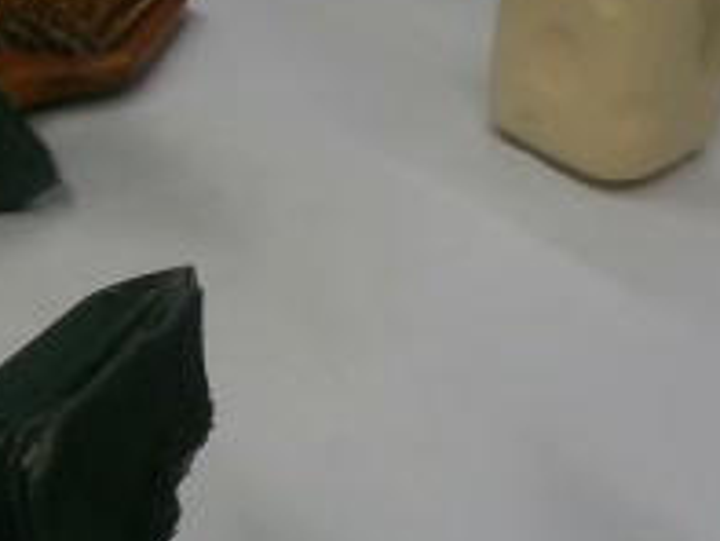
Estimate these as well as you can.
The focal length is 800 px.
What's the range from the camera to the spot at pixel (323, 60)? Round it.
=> Roughly 16in.
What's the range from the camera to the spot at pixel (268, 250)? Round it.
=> Roughly 11in.
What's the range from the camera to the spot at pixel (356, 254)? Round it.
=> Roughly 11in.
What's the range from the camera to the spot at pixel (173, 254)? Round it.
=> Roughly 11in.
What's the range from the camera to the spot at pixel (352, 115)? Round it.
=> Roughly 14in.
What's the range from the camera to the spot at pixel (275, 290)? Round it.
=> Roughly 10in.
